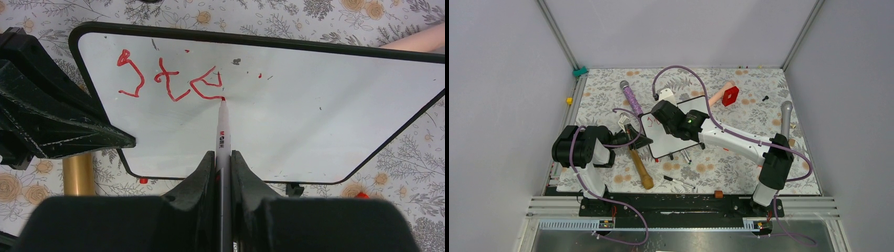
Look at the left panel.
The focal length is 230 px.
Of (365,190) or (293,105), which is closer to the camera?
(293,105)

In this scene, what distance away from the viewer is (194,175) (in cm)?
10.1

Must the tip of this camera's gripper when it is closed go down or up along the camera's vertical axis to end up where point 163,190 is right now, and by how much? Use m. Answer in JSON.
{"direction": "down", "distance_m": 0.071}

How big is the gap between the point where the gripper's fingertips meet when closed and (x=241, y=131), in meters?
0.09

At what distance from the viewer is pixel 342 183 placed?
35.7 cm

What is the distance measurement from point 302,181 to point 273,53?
0.702 ft

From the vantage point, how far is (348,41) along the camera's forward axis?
1.166 feet

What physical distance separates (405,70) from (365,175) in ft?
0.78

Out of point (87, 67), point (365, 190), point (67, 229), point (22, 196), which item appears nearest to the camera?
point (67, 229)

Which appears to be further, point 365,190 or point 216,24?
point 365,190

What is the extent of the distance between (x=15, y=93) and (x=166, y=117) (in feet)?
0.36

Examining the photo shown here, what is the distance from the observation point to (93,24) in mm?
144

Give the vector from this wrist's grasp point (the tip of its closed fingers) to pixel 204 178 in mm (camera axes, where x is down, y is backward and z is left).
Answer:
(3, 53, 8)

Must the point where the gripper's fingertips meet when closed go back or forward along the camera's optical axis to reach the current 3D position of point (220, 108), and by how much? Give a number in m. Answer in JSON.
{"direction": "forward", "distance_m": 0.042}

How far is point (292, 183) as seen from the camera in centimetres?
32.6

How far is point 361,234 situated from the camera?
31 millimetres

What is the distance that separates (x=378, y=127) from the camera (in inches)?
8.81

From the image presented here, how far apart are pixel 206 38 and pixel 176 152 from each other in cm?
14.3

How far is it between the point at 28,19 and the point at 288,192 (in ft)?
1.43

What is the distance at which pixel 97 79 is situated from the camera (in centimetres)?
17.5

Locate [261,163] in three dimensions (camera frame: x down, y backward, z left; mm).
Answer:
(44, -280, -45)

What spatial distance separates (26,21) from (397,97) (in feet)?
1.46

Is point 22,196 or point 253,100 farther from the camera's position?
point 22,196

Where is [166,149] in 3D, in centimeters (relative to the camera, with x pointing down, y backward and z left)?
(2.2, -25.0, 6.5)

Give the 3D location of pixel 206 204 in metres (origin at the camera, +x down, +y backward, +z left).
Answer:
(0.027, -0.081, 0.006)

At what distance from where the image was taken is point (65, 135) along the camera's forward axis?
0.675 ft

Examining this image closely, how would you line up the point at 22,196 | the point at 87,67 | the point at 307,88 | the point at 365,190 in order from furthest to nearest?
the point at 365,190 > the point at 22,196 > the point at 307,88 > the point at 87,67
